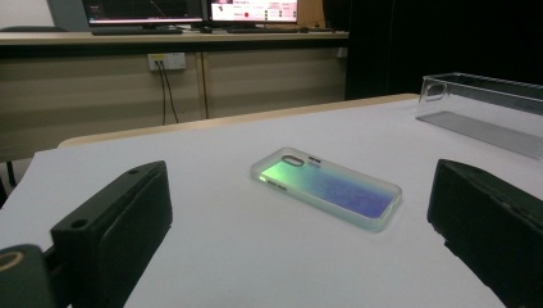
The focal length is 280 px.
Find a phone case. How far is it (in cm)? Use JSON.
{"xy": [328, 188], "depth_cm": 28.6}
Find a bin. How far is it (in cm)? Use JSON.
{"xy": [487, 109], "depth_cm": 38.5}
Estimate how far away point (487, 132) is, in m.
0.393
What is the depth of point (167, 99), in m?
1.403
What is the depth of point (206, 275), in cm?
19.2
